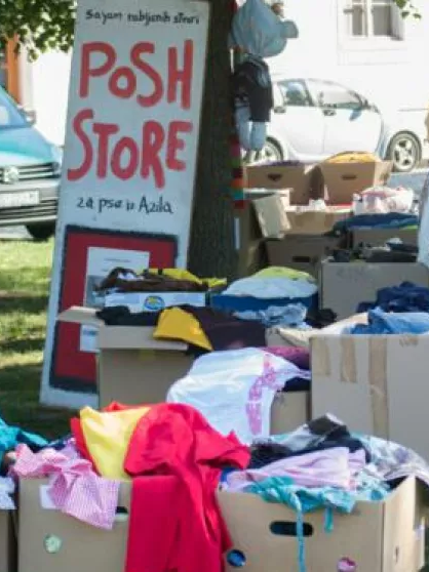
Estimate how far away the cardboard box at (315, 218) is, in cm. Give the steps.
Endpoints: (287, 214), (350, 213)
Real size ≈ 37.3 cm
Size in pixels = √((350 - 287)² + (214 - 213)²) = 63 px
Focal length ≈ 1890 px
Depth = focal length × real size / size in pixels = 1890 × 37.3 / 63 = 1119.0 cm
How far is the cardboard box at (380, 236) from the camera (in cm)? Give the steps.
Endpoints: (351, 235), (417, 236)
Real size ≈ 31.8 cm
Size in pixels = √((417 - 351)² + (236 - 235)²) = 66 px
Depth = focal length × real size / size in pixels = 1890 × 31.8 / 66 = 910.6 cm
